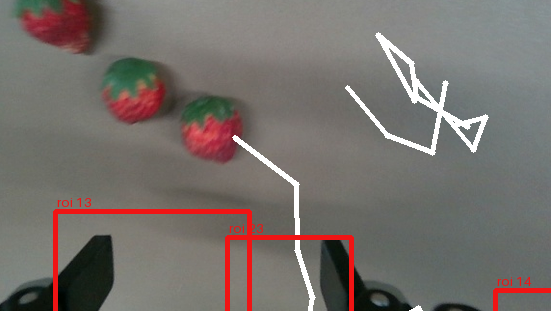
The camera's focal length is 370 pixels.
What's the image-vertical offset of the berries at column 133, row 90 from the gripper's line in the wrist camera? Up by 6.8 cm.
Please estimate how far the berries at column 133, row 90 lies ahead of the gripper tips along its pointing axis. Approx. 2.4 cm.
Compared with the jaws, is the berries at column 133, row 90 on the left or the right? Left.
